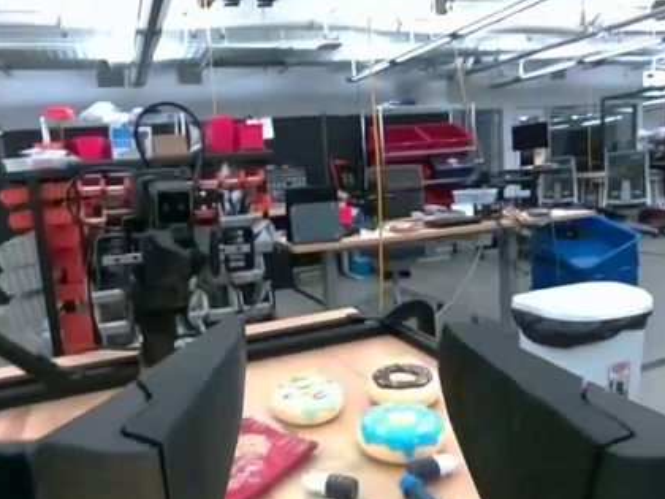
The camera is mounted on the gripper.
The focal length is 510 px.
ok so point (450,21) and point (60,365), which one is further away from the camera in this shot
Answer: Point (450,21).
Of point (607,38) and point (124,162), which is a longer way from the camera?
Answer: Point (607,38).
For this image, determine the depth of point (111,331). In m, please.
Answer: 2.15 metres.
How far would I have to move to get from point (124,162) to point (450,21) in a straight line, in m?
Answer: 4.21 metres.
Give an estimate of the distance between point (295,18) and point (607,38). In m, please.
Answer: 3.46 metres.
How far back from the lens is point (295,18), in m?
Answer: 4.78 metres.
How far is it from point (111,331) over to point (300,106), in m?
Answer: 3.82 metres.
